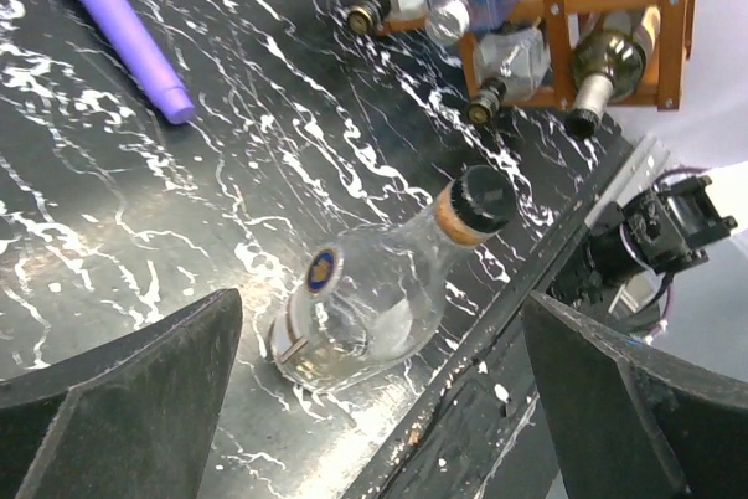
<question>For an observer way out past the black cap at (484,201) and the silver cap at (448,19), facing the camera, which would be the background object, the silver cap at (448,19) or the black cap at (484,201)?</question>
<answer>The black cap.</answer>
<question>If a flash went off at the camera, which object would its light reach first, the black cap at (484,201) or the silver cap at (448,19)?</question>
<answer>The black cap.</answer>
<question>If the gripper ignored the item closer to the image's bottom edge, which of the silver cap at (448,19) or the black cap at (484,201) would it pick?</question>
<answer>The silver cap.</answer>
